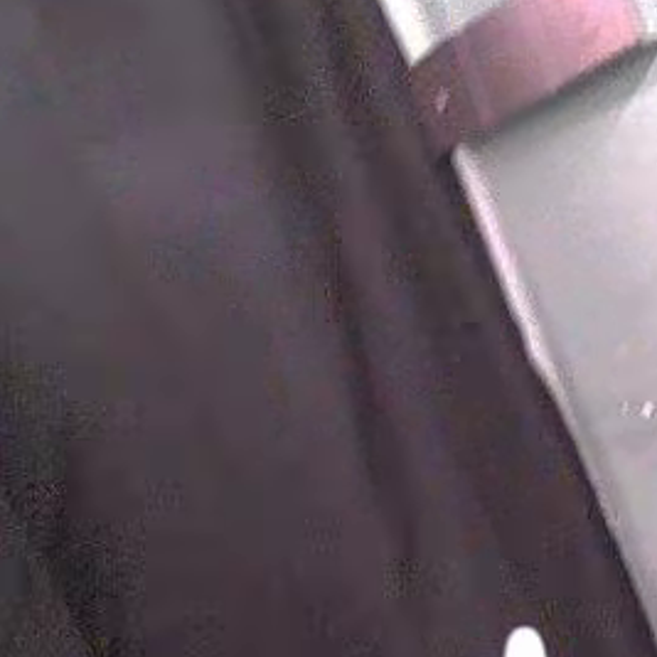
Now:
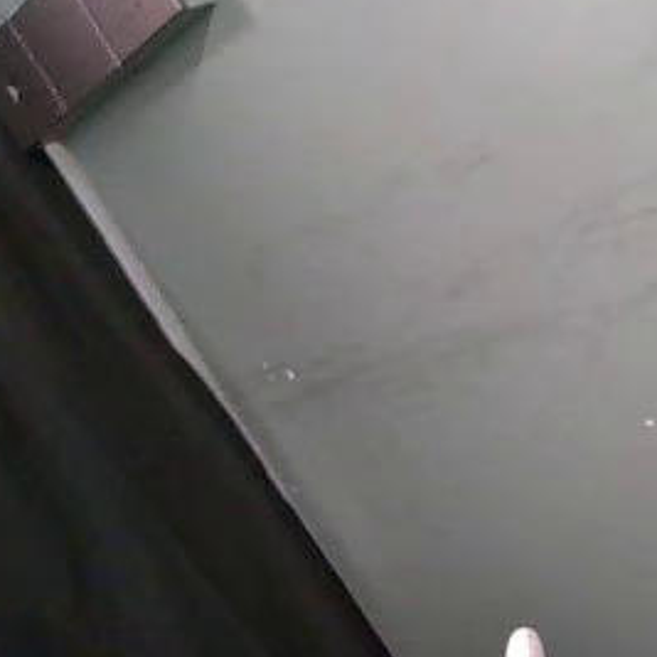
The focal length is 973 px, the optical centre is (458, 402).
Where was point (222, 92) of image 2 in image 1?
[649, 126]
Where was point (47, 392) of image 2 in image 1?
[412, 385]
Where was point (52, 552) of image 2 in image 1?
[387, 535]
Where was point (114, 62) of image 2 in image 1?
[549, 83]
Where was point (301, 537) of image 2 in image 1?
[619, 571]
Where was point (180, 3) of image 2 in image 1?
[641, 34]
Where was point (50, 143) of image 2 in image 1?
[460, 152]
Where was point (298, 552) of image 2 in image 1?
[614, 585]
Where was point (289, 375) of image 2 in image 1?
[645, 409]
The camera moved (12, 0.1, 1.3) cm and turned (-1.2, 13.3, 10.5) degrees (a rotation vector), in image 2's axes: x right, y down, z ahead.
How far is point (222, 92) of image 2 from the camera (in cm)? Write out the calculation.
Same point in image 1: (649, 126)
Lens distortion: small
Corrected for the turn = (649, 126) rotated by (1.2, -13.3, -10.5) degrees = (368, 98)
Parallax in x = 368 - 222 = 146 px
Pixels from centre = 368 - 458 = -90 px
Depth = (focal length · move right - pixels from centre · move ahead) / parallax = (973 · 12 - (-90) · 1.3) / 146 = (11676 - (-117)) / 146 = 11793 / 146 = 80.8 cm
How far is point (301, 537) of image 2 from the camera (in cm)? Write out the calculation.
Same point in image 1: (619, 571)
Lens distortion: small
Corrected for the turn = (619, 571) rotated by (1.2, -13.3, -10.5) degrees = (418, 537)
Parallax in x = 418 - 301 = 117 px
Pixels from centre = 418 - 458 = -40 px
Depth = (focal length · move right - pixels from centre · move ahead) / parallax = (973 · 12 - (-40) · 1.3) / 117 = (11676 - (-52)) / 117 = 11728 / 117 = 100.2 cm
